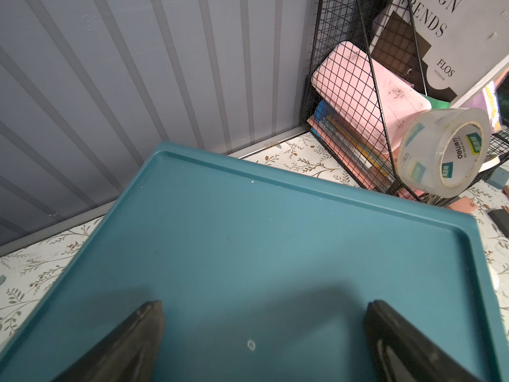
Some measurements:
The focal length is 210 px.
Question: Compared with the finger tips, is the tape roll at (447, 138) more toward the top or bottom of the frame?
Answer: top

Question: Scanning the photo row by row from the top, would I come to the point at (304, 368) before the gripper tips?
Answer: no

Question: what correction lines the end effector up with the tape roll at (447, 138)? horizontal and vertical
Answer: right by 0.224 m; up by 0.024 m

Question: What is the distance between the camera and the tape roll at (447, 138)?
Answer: 0.256 m

